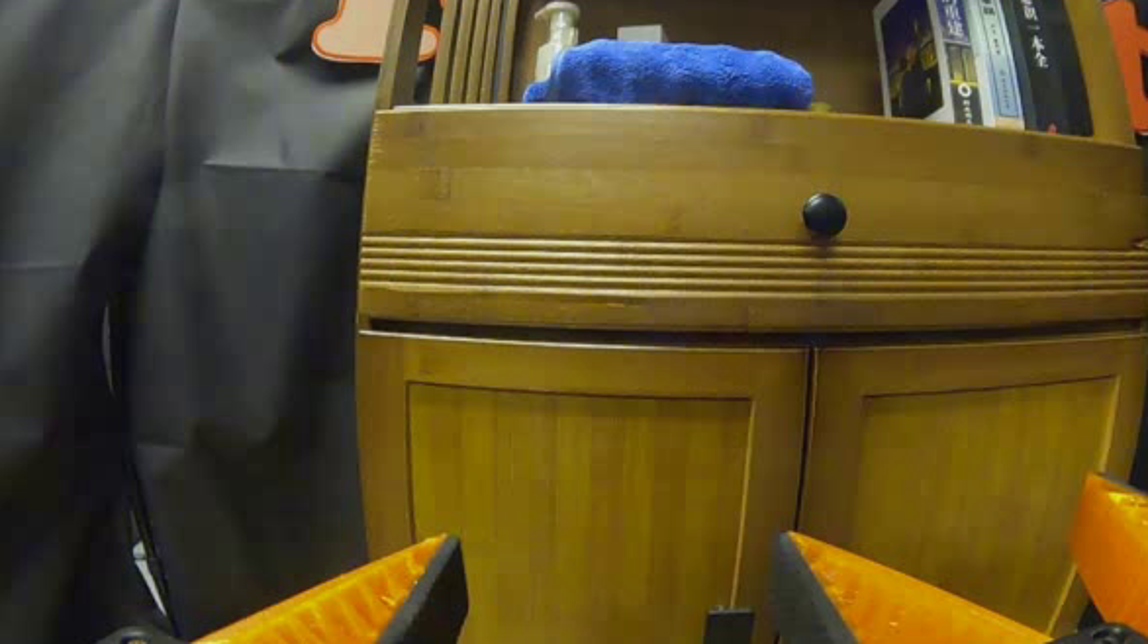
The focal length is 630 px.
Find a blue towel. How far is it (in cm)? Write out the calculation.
Pixel: (618, 71)
Opposite edges: (553, 71), (810, 77)
Span in the image = sqrt((810 - 553)**2 + (77 - 71)**2) = 257 px
Actual span ~ 16.7 cm
Distance from the camera = focal length * actual span / span in the image = 630 * 16.7 / 257 = 40.9 cm
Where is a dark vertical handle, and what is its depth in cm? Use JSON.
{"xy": [731, 619], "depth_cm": 31.3}
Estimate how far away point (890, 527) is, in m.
0.33
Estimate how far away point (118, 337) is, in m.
0.53
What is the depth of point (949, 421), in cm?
33.3
